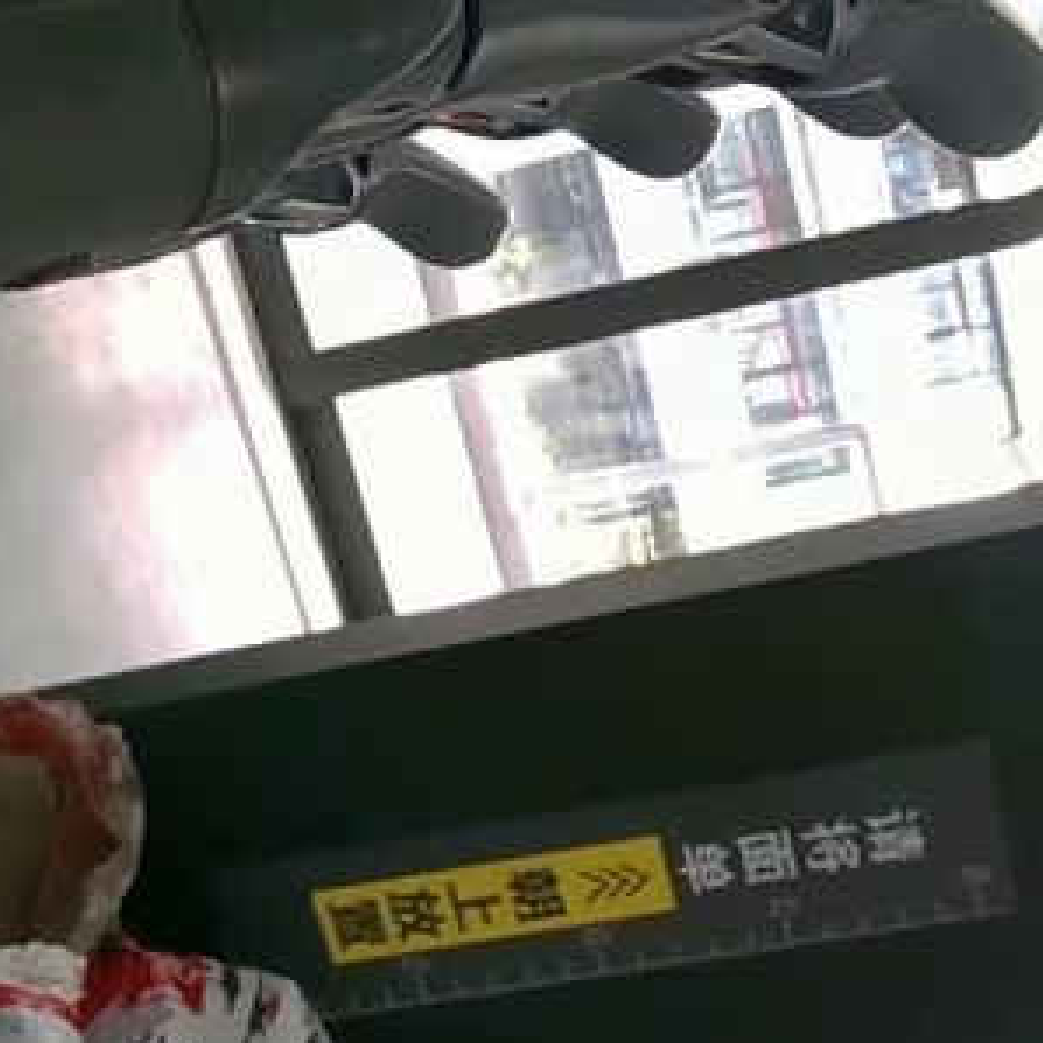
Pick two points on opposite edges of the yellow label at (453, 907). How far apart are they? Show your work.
Actual span ≈ 8.0 cm
Edges: (324, 929), (666, 872)
Span in the image = √((666 - 324)² + (929 - 872)²) = 347 px
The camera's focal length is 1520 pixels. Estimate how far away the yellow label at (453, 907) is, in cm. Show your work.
Depth = focal length × actual span / span in the image = 1520 × 8.0 / 347 = 35.0 cm
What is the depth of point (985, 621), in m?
0.309
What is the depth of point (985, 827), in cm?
32.1
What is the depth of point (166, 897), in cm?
34.5
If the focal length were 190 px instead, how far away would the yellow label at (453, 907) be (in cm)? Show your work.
Depth = focal length × actual span / span in the image = 190 × 8.0 / 347 = 4.4 cm
